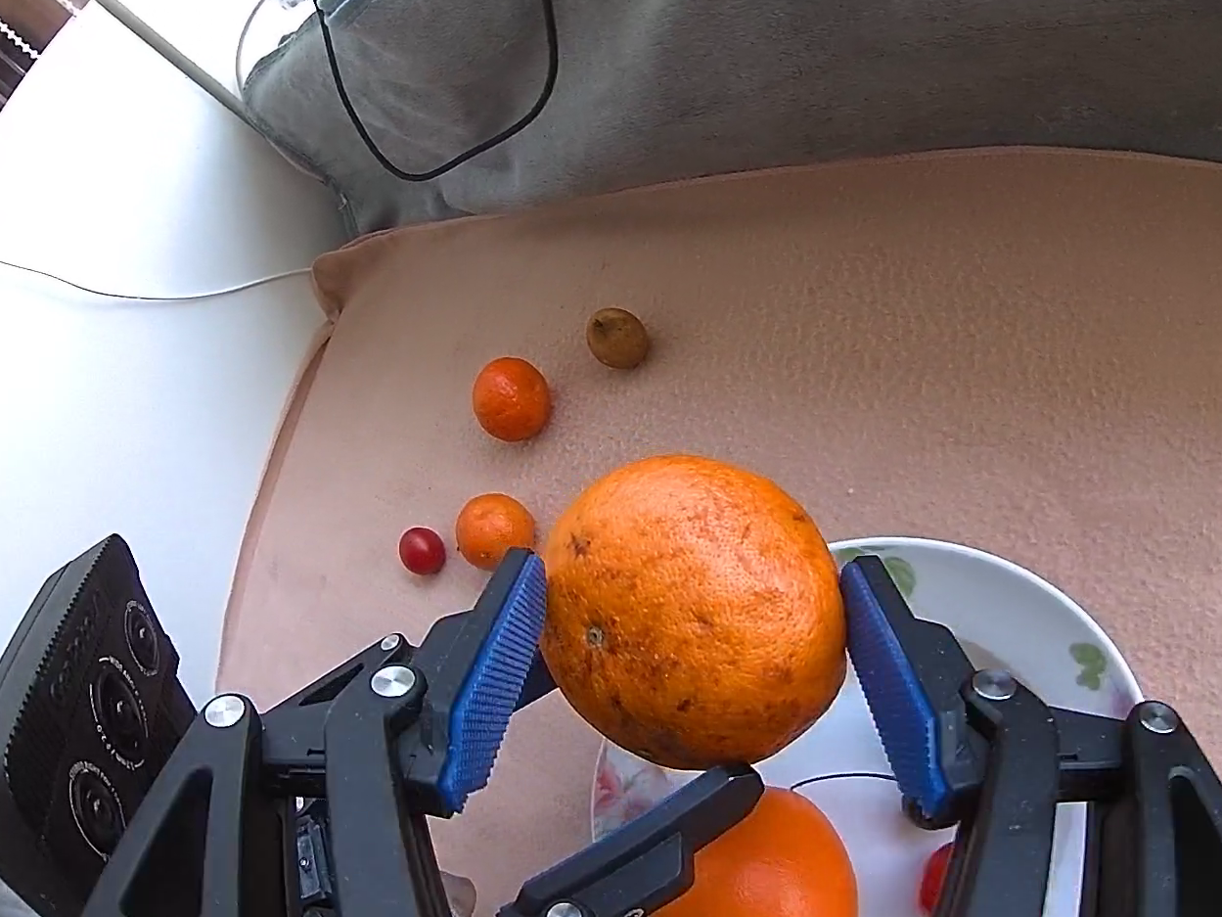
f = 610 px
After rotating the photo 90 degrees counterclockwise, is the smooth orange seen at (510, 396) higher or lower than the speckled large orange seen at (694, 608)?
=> lower
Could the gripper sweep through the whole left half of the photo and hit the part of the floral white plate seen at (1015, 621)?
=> no
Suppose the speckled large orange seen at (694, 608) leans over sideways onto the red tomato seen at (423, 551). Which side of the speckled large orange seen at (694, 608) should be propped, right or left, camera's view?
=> left
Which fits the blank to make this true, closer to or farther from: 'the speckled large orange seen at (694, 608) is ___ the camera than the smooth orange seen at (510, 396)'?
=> closer to
